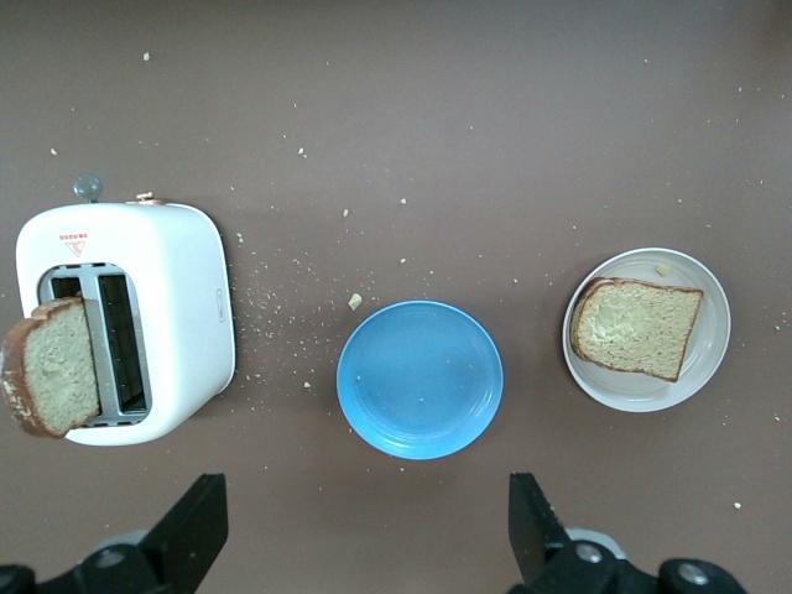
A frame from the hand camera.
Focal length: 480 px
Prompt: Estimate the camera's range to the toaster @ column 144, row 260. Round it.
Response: It's 41 cm away.

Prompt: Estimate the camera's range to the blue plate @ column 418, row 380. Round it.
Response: It's 59 cm away.

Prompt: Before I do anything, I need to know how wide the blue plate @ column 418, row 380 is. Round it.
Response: Probably around 20 cm.

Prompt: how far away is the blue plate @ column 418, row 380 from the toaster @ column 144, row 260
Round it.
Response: That's roughly 33 cm.

